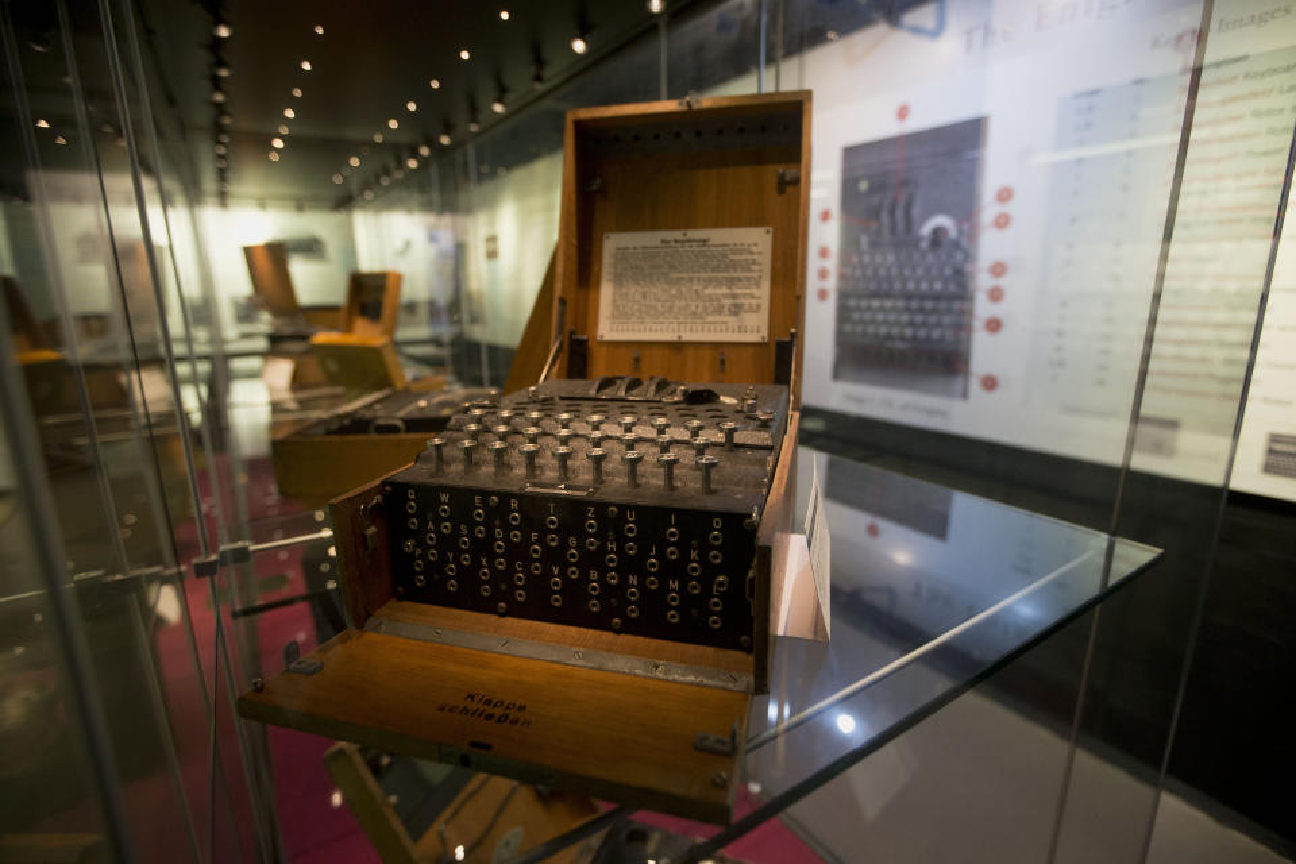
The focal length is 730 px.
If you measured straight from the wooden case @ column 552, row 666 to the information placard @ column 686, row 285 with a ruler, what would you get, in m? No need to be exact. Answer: 0.49 m
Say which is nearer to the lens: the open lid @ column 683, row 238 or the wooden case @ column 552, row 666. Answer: the wooden case
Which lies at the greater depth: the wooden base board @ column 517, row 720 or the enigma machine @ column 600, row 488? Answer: the enigma machine
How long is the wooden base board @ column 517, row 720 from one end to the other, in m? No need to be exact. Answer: 0.29 m
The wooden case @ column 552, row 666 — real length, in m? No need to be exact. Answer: 0.47 m
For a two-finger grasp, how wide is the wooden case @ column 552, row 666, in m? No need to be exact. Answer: 0.27 m
